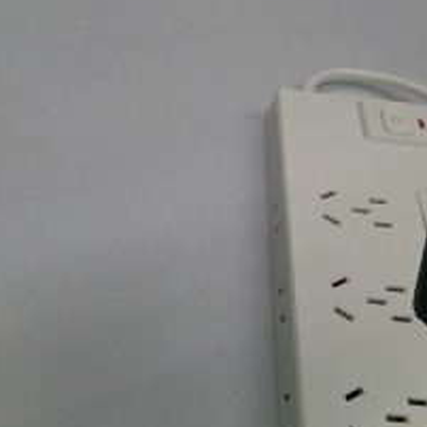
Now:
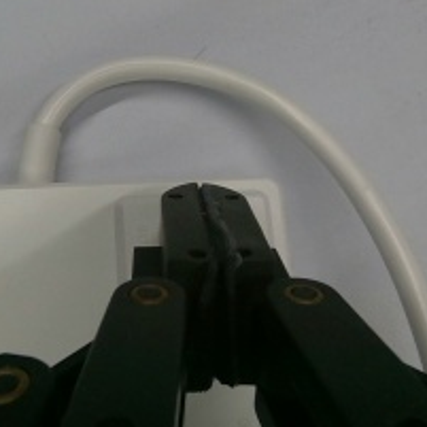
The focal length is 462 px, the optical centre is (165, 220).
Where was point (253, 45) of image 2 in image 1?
[401, 77]
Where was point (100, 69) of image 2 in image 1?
[331, 70]
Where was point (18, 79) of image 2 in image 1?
[286, 75]
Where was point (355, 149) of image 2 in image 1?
out of view
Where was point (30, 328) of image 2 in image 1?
[323, 138]
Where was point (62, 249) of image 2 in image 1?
[334, 114]
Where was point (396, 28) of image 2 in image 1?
out of view
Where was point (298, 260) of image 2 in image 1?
out of view
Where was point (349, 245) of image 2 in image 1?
out of view
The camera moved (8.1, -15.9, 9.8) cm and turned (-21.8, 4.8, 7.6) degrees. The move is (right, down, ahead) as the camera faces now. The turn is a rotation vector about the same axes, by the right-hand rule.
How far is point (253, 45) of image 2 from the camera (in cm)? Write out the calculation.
Match in image 1: (401, 77)
Lens distortion: small
Corrected for the turn = (401, 77) rotated by (21.8, -4.8, -7.6) degrees = (365, -179)
Parallax in y = -179 - 45 = -224 px
Pixels from centre = -179 - 220 = -399 px
Depth = (focal length × move down - pixels from centre × move ahead) / parallax = (462 × (-15.9) - (-399) × 9.8) / (-224) = (-7345.8 - (-3910.2)) / (-224) = -3435.6 / (-224) = 15.3 cm
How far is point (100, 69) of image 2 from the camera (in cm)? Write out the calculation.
Match in image 1: (331, 70)
Lens distortion: small
Corrected for the turn = (331, 70) rotated by (21.8, -4.8, -7.6) degrees = (284, -181)
Parallax in y = -181 - 69 = -250 px
Pixels from centre = -181 - 220 = -401 px
Depth = (focal length × move down - pixels from centre × move ahead) / parallax = (462 × (-15.9) - (-401) × 9.8) / (-250) = (-7345.8 - (-3929.8)) / (-250) = -3416 / (-250) = 13.7 cm
